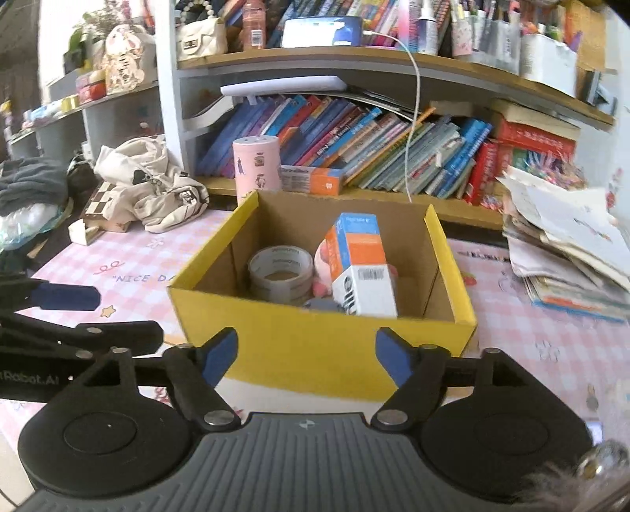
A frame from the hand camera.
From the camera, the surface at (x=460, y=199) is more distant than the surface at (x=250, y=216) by 199 millimetres.
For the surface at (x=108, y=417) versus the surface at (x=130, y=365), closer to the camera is the surface at (x=108, y=417).
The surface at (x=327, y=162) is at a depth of 600 millimetres.
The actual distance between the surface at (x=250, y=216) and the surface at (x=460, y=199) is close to 467 millimetres.
